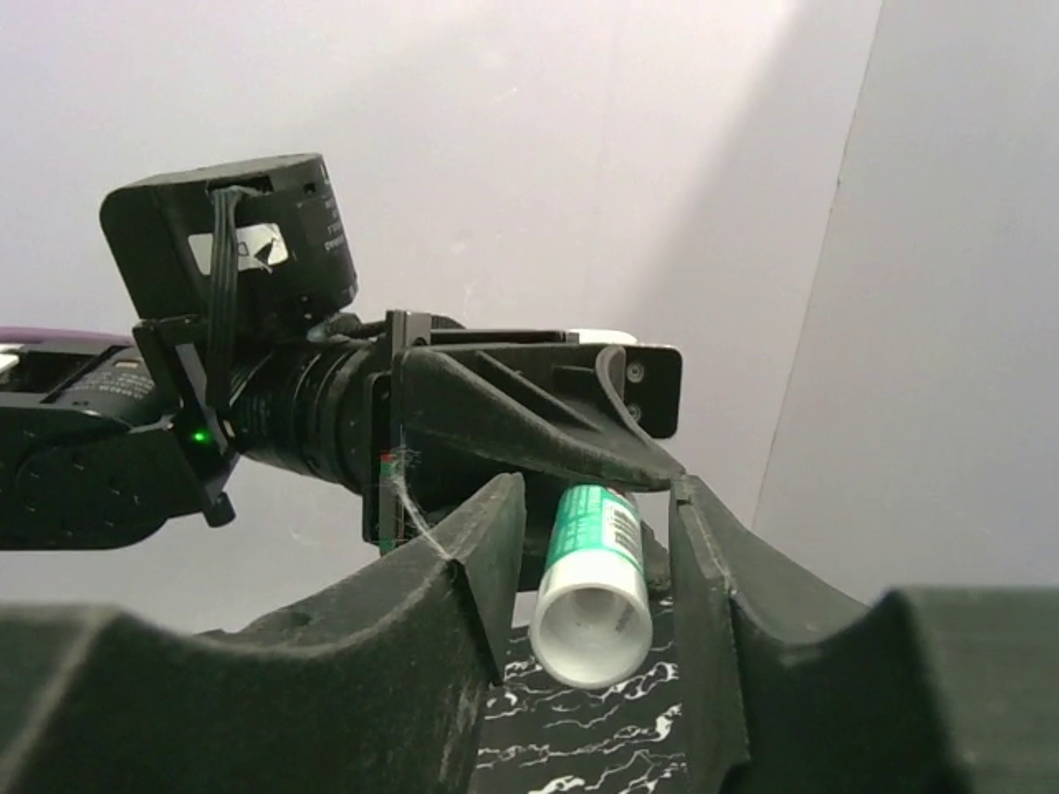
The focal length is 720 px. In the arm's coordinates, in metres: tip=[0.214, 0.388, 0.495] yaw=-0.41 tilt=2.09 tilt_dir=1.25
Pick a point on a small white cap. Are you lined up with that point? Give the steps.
Small white cap: at (591, 621)
Where the gripper would land if lowered vertically: (589, 505)
Error right in the image ≈ 0.003 m
Error up in the image ≈ -0.031 m
Image right, in the arm's axes = (cos(yaw), sin(yaw)) = (cos(-0.41), sin(-0.41)) = (0.917, -0.399)
Image up, in the arm's axes = (-sin(yaw), cos(yaw)) = (0.399, 0.917)
Move = error right × image right + error up × image up = 0.003 × (0.917, -0.399) + (-0.031) × (0.399, 0.917) = (-0.010, -0.030) m
Target = tip + move = (0.214, 0.388) + (-0.010, -0.030) = (0.204, 0.358) m
Distance to move = √((-0.010)² + (-0.030)²) = 0.032 m
Lined up (within 0.02 m)? 0.032 ≥ 0.02, so no
